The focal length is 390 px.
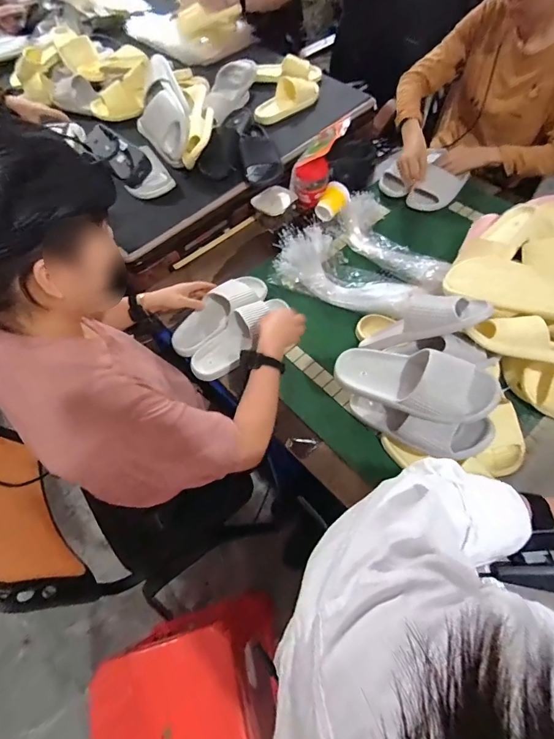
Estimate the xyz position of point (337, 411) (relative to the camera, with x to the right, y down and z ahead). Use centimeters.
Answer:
(12.7, 8.7, 82.1)

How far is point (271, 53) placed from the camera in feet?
4.757

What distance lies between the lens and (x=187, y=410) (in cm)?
63.5

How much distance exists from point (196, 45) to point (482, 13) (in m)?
0.841

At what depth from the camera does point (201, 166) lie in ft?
3.397

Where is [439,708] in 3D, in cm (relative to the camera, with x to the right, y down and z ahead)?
(5.6, 11.6, 13.4)

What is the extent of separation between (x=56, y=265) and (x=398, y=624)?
0.501 meters

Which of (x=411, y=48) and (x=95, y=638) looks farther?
(x=411, y=48)

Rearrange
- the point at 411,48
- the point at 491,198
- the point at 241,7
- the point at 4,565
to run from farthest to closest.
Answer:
the point at 411,48, the point at 241,7, the point at 491,198, the point at 4,565

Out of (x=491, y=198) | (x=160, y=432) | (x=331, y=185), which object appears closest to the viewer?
(x=160, y=432)

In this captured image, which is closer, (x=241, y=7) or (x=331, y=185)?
(x=331, y=185)

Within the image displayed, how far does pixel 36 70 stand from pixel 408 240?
4.270 feet

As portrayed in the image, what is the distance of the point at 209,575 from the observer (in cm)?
128.3

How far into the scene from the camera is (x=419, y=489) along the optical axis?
1.221 ft

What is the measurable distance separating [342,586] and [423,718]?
0.082 metres

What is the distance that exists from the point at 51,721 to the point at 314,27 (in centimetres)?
320.5

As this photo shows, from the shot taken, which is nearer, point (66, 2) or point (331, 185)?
point (331, 185)

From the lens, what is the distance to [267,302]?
92.1cm

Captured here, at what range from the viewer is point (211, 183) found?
1.057 metres

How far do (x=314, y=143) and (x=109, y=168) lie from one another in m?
0.670

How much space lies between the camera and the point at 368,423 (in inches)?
30.40

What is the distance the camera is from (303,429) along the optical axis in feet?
2.647

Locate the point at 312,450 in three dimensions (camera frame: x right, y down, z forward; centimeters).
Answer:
(7.1, 16.1, 77.9)
